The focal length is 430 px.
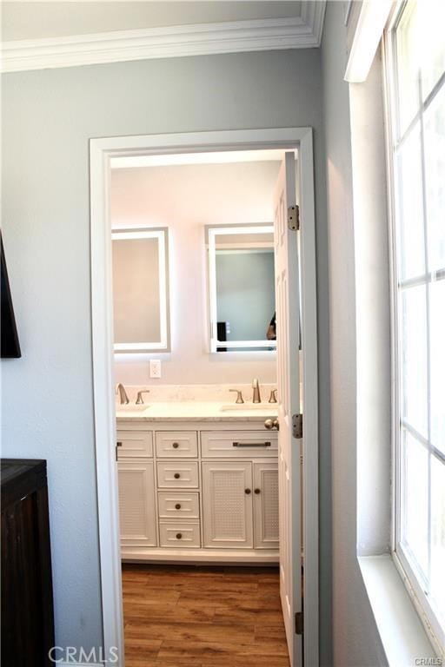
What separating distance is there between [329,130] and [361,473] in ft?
3.64

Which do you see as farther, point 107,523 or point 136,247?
point 136,247

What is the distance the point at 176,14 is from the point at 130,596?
2.73 meters

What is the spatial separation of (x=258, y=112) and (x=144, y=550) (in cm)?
243

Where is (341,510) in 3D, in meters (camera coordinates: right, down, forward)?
(0.38, 0.56, 1.35)

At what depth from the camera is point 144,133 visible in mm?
1681

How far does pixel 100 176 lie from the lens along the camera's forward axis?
170 cm

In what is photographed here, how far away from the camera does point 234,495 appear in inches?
98.4

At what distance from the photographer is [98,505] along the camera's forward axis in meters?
1.72

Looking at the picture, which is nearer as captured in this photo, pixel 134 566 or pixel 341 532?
pixel 341 532

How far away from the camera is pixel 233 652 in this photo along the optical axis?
6.21 ft

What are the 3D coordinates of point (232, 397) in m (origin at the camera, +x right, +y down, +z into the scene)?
(0.07, 0.44, 2.96)

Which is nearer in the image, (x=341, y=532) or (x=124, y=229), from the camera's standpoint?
(x=341, y=532)

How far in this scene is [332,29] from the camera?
1.30 metres

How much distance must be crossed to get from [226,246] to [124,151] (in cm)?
136

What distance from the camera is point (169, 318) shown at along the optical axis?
299 cm

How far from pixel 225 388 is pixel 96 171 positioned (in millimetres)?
1717

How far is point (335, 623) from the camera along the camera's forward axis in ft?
5.01

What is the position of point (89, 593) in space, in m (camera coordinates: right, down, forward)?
(-0.54, 1.06, 1.73)

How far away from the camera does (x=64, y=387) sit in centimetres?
174

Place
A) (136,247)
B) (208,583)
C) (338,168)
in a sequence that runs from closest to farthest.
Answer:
(338,168)
(208,583)
(136,247)

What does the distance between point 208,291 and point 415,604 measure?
2339mm

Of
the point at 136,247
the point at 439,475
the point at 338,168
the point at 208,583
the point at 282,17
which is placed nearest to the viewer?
the point at 439,475
